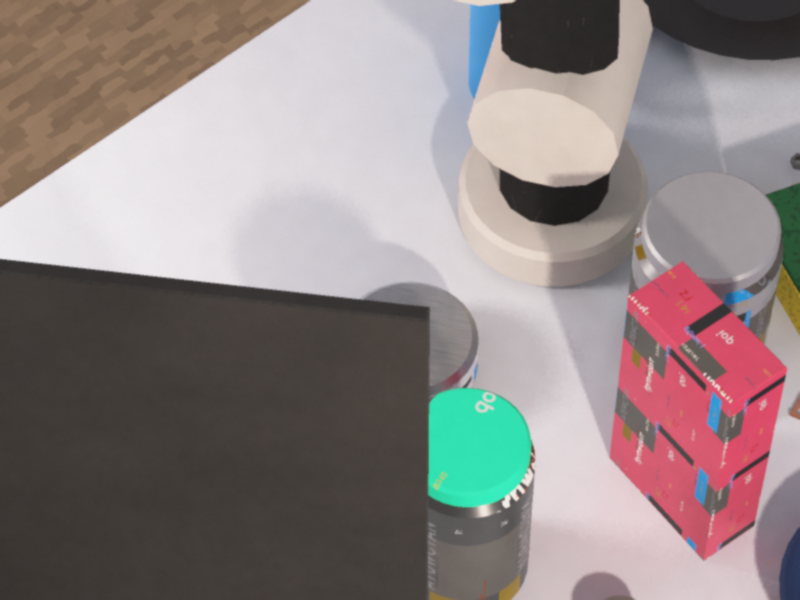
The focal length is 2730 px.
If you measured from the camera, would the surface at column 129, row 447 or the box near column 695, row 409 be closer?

the surface at column 129, row 447

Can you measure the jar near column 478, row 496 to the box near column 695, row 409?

0.13 meters

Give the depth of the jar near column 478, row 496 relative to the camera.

1.47 meters

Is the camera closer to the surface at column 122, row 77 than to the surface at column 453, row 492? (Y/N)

N

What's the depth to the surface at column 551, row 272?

1.70 meters

